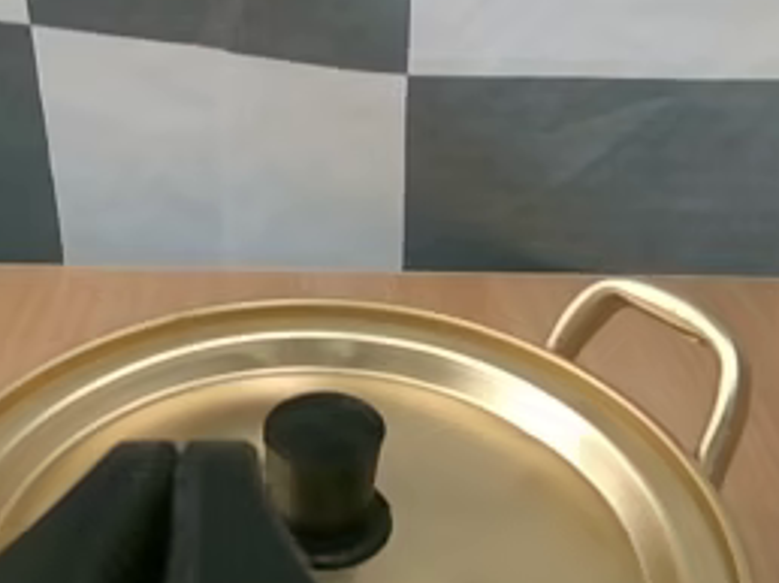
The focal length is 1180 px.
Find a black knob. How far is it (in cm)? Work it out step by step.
Pixel: (321, 475)
Edge pixels: (320, 393), (332, 570)
Span in pixels = √((332 - 320)² + (570 - 393)²) = 177 px
Real span ≈ 3.3 cm
Depth = focal length × real span / span in pixels = 1180 × 3.3 / 177 = 22.0 cm
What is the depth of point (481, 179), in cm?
46.0
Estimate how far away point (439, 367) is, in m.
0.29
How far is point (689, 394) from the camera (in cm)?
39.1
